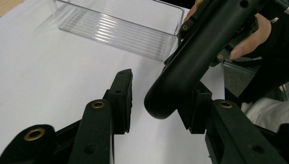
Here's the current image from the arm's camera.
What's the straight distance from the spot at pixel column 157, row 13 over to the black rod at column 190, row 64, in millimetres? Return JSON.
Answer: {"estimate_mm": 392}
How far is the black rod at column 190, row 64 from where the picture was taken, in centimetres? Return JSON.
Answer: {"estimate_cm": 7.3}
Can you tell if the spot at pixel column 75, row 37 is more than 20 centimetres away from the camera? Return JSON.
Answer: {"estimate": true}
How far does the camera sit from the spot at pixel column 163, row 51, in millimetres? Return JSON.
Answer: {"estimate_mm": 333}
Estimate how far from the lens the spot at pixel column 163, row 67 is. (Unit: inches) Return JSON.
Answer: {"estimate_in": 12.3}
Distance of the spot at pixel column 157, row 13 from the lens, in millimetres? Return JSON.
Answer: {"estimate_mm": 418}
